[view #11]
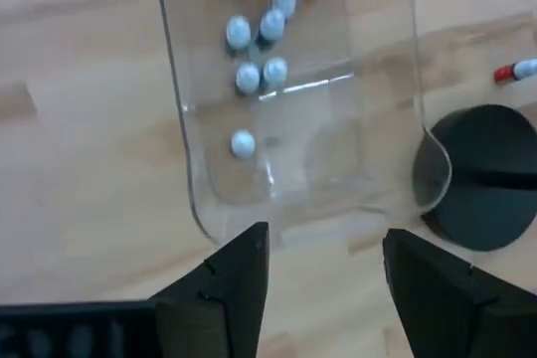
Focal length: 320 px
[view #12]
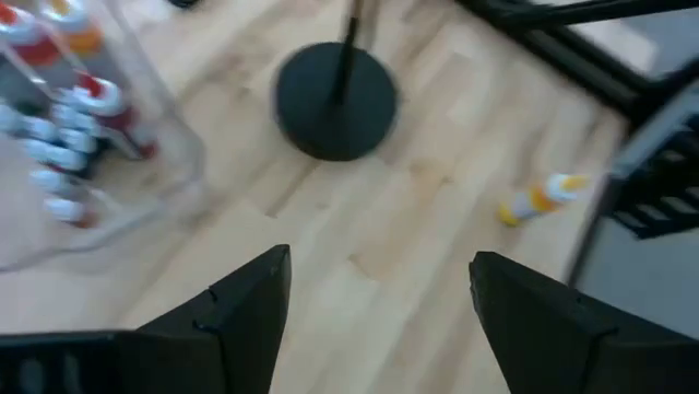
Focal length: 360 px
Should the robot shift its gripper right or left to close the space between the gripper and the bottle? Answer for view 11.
right
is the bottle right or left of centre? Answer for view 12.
right
